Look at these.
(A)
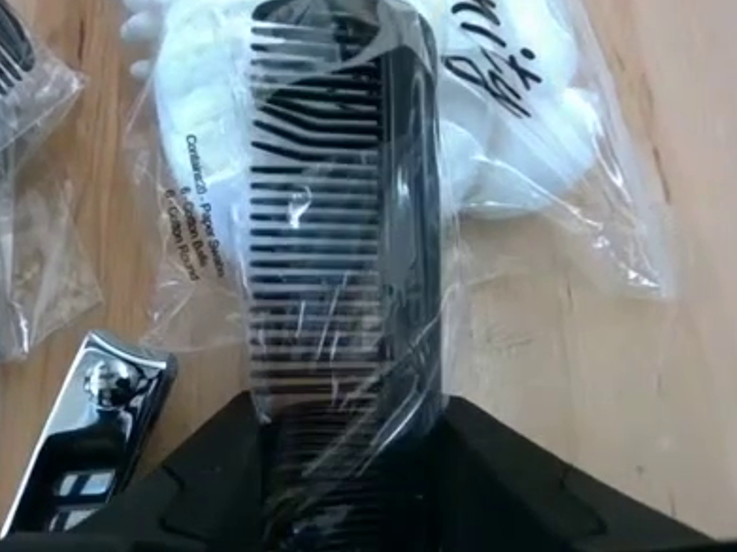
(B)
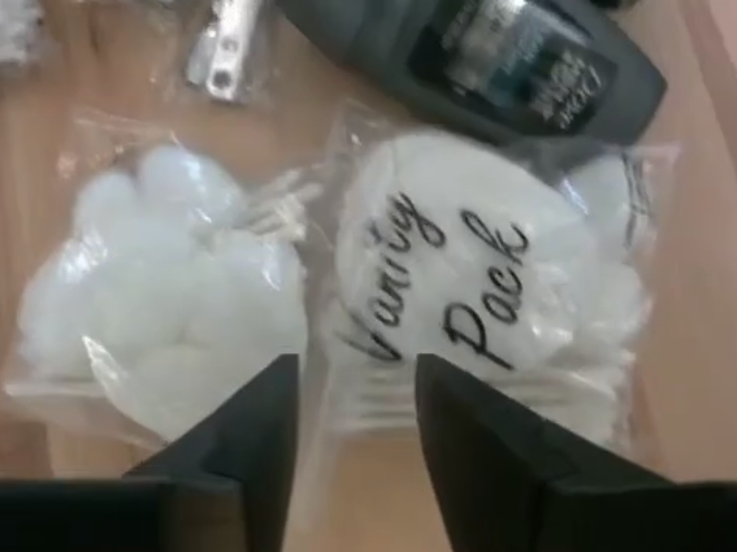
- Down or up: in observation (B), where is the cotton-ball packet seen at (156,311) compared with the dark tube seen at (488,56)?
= down
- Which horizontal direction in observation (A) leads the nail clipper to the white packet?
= right
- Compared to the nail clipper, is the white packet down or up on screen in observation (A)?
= up
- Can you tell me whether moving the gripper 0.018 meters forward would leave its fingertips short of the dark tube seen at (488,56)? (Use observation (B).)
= yes
